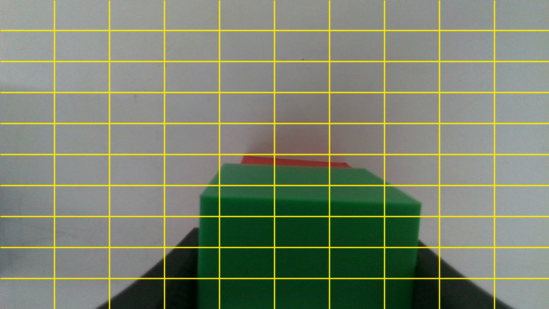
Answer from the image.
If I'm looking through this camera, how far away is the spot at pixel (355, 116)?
Maybe 186 millimeters.
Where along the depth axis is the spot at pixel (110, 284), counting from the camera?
The spot at pixel (110, 284) sits about 197 millimeters away.
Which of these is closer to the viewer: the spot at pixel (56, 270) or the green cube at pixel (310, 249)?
The green cube at pixel (310, 249), it seems.
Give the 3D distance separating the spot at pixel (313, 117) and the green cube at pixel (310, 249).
Around 101 millimeters.
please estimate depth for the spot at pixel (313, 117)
Around 185 millimeters.
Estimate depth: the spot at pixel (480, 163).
That's 189 millimeters.
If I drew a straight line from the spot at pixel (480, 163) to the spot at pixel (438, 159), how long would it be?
Estimated: 21 millimeters.
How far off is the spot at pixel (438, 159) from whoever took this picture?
I'd estimate 189 millimeters.
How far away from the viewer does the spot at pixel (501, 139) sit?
It's 188 millimeters away.
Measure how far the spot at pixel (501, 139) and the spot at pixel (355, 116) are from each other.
About 71 millimeters, straight-line.
